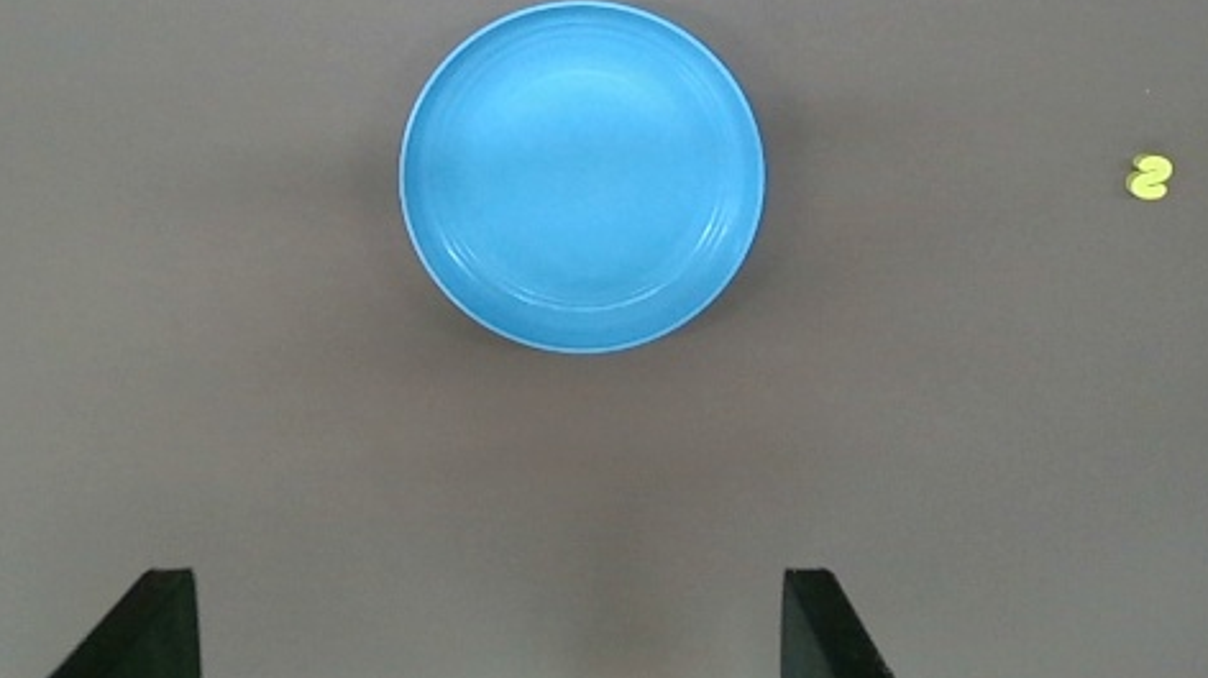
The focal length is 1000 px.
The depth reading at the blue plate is 551 millimetres.
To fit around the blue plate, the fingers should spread 195 millimetres.
